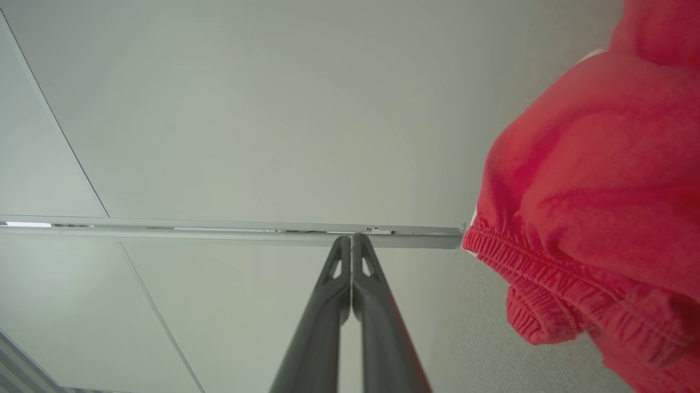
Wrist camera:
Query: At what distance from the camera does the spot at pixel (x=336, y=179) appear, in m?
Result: 0.724 meters.
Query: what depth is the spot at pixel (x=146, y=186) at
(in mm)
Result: 767 millimeters.
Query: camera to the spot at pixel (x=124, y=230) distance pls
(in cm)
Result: 83.9 centimeters.
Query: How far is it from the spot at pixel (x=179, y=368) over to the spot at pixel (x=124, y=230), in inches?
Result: 28.9 inches.
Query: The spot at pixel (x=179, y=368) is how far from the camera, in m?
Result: 1.192 meters.
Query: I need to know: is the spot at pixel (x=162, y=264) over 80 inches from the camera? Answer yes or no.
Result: No.
